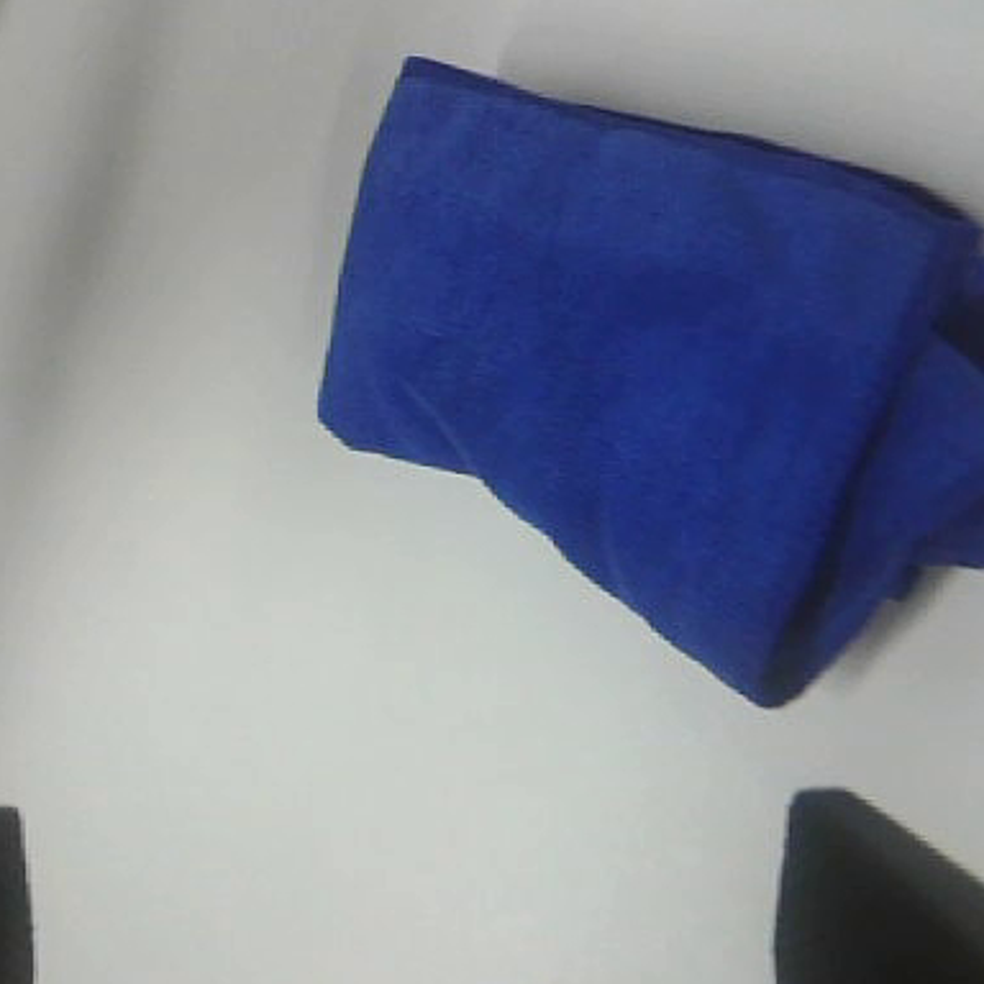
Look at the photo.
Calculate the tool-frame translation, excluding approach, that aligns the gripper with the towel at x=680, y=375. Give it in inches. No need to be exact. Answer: right by 3, then up by 0
